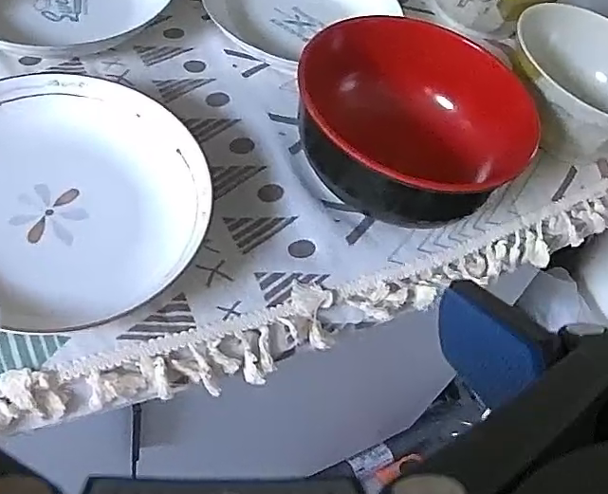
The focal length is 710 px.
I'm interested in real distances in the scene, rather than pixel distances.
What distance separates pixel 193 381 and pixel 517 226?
26.1 centimetres

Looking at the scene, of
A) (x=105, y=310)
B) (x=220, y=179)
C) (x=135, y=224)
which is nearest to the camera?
(x=105, y=310)

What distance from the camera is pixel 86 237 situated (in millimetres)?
411

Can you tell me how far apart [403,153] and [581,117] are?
0.456ft

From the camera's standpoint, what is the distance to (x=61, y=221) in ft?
1.35

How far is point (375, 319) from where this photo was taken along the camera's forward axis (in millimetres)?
457

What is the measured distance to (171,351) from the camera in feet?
1.28

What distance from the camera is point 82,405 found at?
0.37 metres

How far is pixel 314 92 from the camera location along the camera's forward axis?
450 millimetres

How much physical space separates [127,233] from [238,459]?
0.38m

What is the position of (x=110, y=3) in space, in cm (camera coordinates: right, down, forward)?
(-16.2, -20.4, 55.6)

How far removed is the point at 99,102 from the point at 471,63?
26.5 cm

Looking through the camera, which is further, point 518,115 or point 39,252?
point 518,115

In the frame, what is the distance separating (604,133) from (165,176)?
1.053 ft

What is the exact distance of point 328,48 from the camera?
0.46m

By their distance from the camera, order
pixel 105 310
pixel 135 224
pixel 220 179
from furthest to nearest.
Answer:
pixel 220 179
pixel 135 224
pixel 105 310

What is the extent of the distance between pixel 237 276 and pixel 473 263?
175mm

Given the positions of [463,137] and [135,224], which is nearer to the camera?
[135,224]

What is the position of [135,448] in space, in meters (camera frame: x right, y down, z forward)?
(-0.134, 0.171, 0.559)

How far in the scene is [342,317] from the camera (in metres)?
0.45

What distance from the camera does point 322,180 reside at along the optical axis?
44.7 cm

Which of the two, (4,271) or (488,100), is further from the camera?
(488,100)

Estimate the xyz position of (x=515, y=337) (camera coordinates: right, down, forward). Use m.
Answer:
(0.035, 0.016, 0.114)
